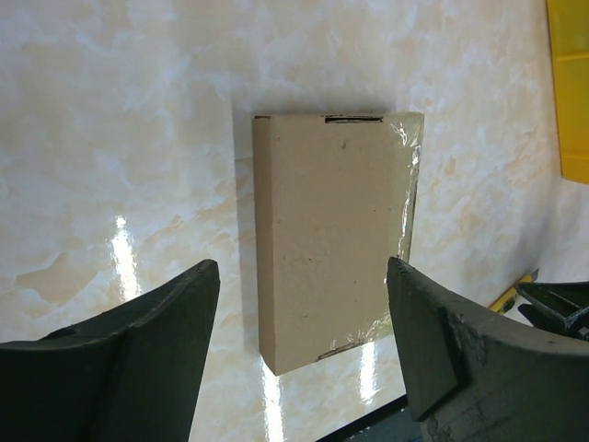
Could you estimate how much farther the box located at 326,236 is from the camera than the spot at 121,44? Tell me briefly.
by 6.7 centimetres
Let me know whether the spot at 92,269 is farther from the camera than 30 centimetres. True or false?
false
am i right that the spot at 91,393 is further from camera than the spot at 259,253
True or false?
false
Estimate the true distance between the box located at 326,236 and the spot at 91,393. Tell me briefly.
Around 21.7 centimetres, point to point.
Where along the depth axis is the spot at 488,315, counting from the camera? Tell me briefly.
I'd say 8.8 centimetres.
